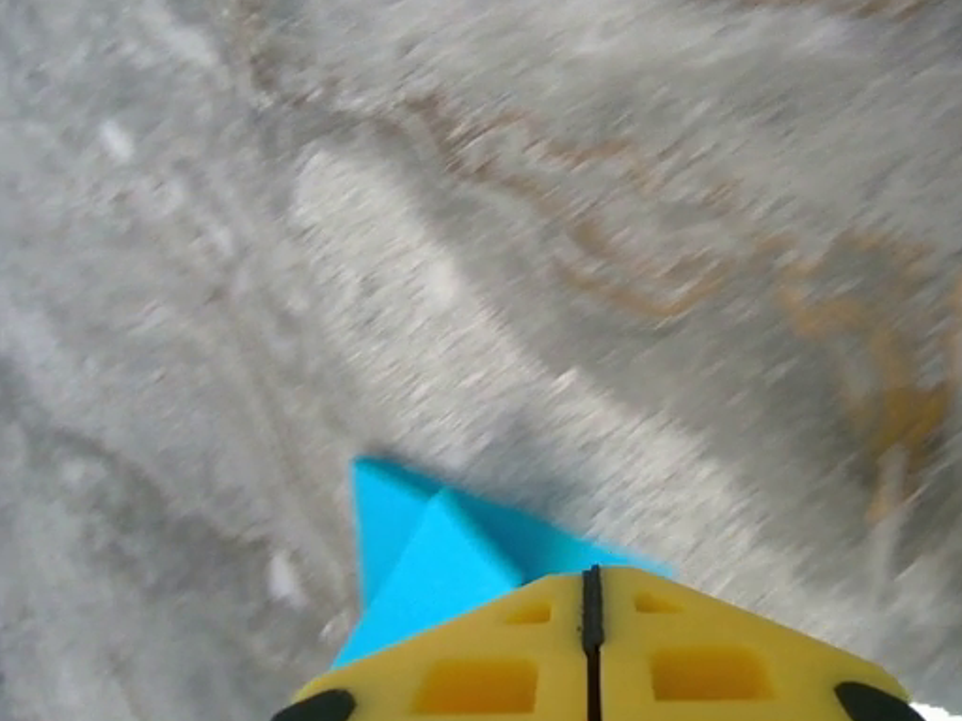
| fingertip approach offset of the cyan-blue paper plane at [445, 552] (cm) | 3.5 |
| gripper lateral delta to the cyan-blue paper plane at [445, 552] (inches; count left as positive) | 1.0 |
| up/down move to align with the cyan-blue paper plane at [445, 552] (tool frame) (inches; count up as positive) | -0.9 |
